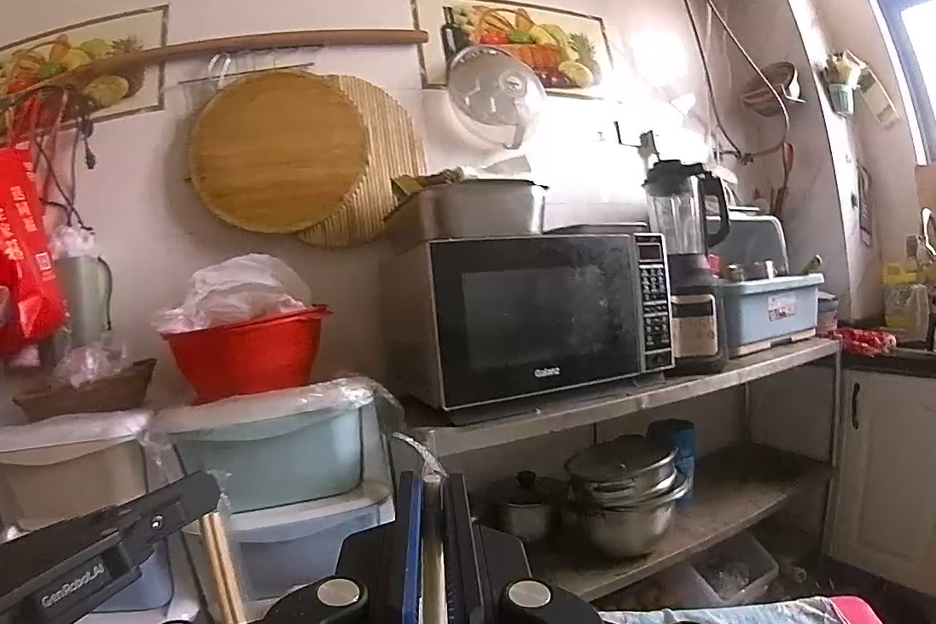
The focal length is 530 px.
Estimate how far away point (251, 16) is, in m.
0.975
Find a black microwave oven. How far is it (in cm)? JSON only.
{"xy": [485, 321], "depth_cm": 80.6}
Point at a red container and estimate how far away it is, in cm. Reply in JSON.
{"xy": [257, 356], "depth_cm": 75.6}
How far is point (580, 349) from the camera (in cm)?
86.6
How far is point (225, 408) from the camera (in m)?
0.711
